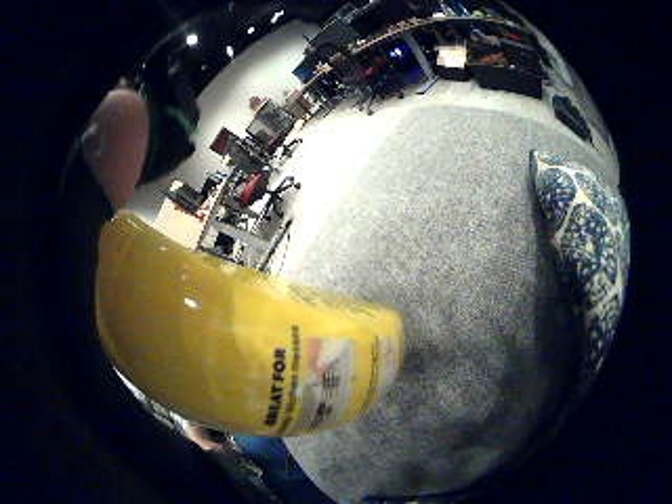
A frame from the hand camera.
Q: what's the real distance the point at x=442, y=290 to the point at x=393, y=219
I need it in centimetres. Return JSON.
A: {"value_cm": 6.7}
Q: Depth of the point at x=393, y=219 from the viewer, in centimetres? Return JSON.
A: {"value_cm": 12.6}
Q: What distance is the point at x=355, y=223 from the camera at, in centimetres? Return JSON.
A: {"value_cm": 15.1}
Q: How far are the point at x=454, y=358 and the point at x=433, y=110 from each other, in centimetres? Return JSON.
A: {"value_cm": 24.9}
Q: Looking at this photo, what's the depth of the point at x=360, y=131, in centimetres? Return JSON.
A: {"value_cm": 138.6}
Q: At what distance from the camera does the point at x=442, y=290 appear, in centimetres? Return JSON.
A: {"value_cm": 8.3}
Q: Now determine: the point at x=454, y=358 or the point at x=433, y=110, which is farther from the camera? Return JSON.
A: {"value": "point at x=433, y=110"}
